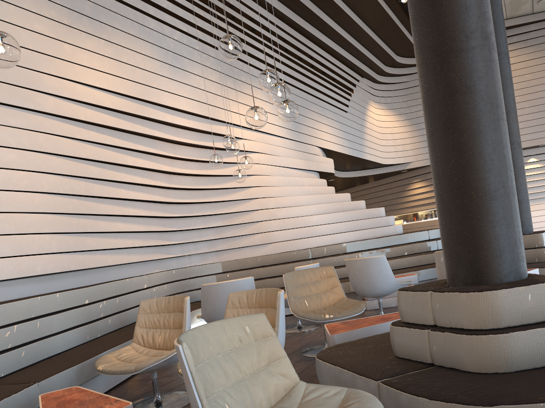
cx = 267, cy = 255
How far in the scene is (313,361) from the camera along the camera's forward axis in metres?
4.06

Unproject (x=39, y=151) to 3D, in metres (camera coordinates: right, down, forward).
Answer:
(-2.02, -0.91, 4.16)

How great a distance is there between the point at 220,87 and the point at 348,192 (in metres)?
11.4

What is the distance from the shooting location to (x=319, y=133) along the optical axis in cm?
961

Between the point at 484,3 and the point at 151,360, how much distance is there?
109 inches

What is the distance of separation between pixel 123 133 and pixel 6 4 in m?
1.55

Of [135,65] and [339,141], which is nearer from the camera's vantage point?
[135,65]

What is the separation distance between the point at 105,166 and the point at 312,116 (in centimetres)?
546

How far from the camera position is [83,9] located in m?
4.68

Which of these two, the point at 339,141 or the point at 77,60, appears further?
the point at 339,141

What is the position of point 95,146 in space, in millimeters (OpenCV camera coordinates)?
(-1750, -1104, 4774)

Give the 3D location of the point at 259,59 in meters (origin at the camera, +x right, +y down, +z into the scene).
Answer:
(-0.13, -3.27, 7.85)

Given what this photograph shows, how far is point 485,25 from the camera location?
221 cm

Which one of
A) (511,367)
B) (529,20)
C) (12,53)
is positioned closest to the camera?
(511,367)

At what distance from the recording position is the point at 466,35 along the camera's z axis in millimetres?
2191

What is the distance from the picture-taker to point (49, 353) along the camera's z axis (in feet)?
13.0

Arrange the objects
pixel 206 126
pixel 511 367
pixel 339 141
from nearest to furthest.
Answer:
pixel 511 367
pixel 206 126
pixel 339 141

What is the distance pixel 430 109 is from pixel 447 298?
3.08ft

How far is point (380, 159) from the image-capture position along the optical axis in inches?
522

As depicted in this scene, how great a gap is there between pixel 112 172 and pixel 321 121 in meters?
5.80

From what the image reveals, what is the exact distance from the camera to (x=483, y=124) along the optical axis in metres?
2.20

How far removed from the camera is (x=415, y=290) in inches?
94.3

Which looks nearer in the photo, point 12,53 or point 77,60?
point 12,53
